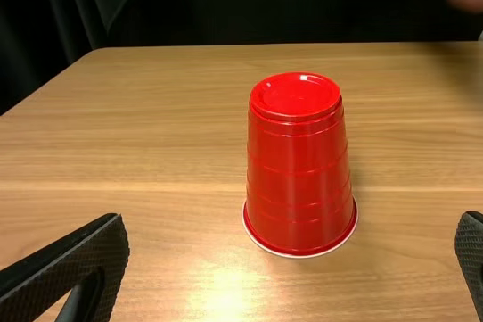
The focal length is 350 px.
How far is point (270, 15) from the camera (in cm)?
64.7
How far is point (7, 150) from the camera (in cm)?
38.3
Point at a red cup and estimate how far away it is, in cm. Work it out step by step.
Location: (299, 207)
Endpoints: (300, 73), (300, 257)
Apparent span = 257 - 73 = 184 px
Real span ≈ 13.5 cm
Depth = focal length * real span / apparent span = 350 * 13.5 / 184 = 25.7 cm
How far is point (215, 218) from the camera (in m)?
0.290
